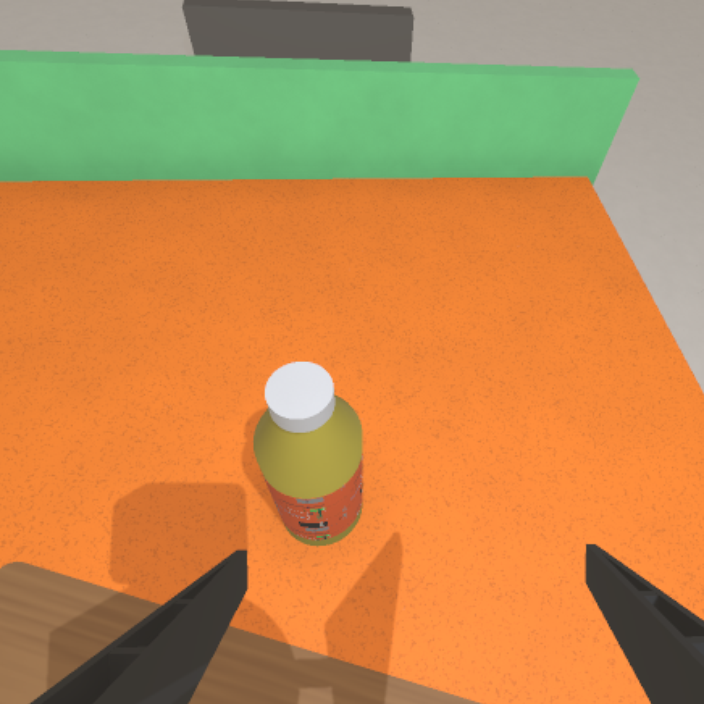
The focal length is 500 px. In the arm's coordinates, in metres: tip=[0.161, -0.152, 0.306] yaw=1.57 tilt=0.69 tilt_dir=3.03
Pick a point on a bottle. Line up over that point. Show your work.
Bottle: pixel (310, 454)
Where the gripper would land, going straight down: (387, 645)
Gap right in the picture ≈ -0.043 m
Gap up in the picture ≈ 0.067 m
Picture right, in the arm's axes = (cos(yaw), sin(yaw)) = (cos(1.57), sin(1.57)) = (0.001, 1.000)
Picture up, in the arm's axes = (-sin(yaw), cos(yaw)) = (-1.000, 0.001)
Move = gap right × picture right + gap up × picture up = -0.043 × (0.001, 1.000) + 0.067 × (-1.000, 0.001) = (-0.067, -0.043) m
Target = tip + move = (0.161, -0.152) + (-0.067, -0.043) = (0.094, -0.195) m
Length of the move = √((-0.067)² + (-0.043)²) = 0.080 m
Already lined up (within 0.02 m)? 0.080 ≥ 0.02, so no
